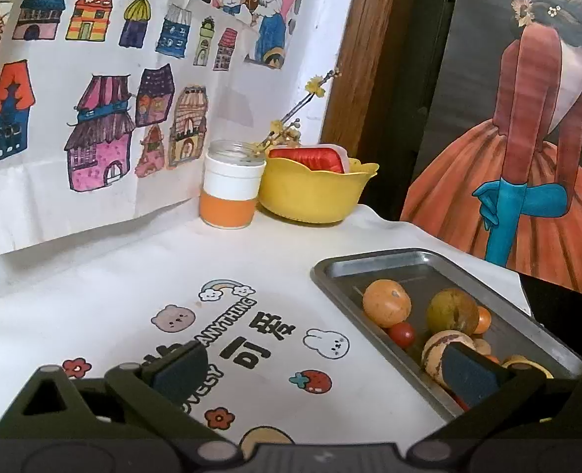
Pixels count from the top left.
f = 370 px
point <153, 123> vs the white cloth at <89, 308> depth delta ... 9 centimeters
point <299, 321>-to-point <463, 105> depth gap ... 43 centimeters
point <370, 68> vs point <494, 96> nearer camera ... point <370, 68>
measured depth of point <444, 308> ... 30 centimeters
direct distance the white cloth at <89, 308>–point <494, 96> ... 89 centimeters
